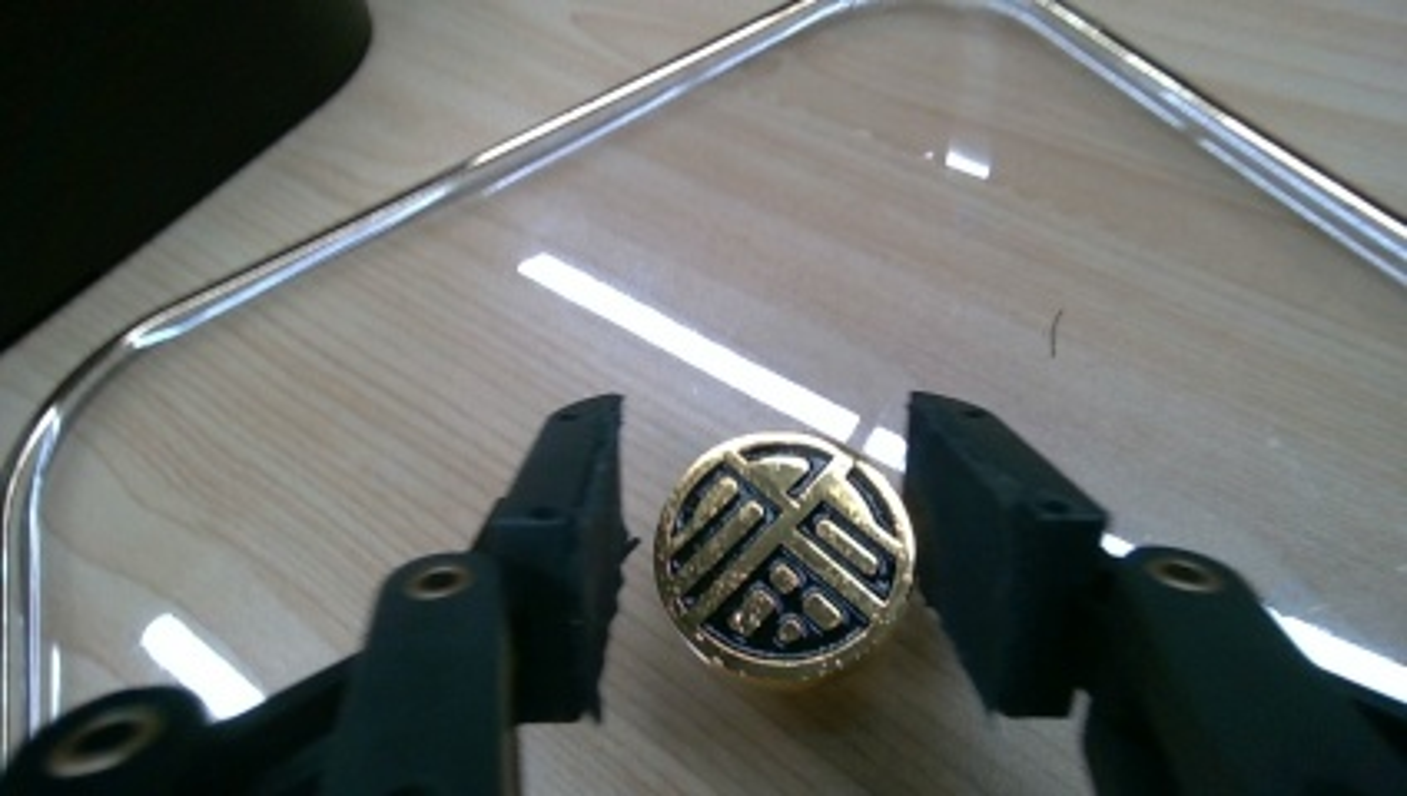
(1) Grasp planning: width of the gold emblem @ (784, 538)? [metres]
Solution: 0.032
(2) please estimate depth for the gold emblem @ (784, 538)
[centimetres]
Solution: 9.2
